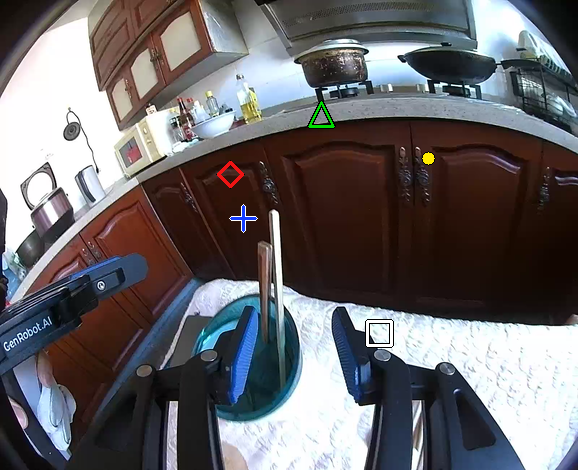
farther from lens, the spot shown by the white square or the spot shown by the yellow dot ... the spot shown by the yellow dot
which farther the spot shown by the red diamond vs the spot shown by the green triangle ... the spot shown by the red diamond
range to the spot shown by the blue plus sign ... 31.9 inches
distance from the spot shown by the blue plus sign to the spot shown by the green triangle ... 19.0 inches
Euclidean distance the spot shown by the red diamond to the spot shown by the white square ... 26.0 inches
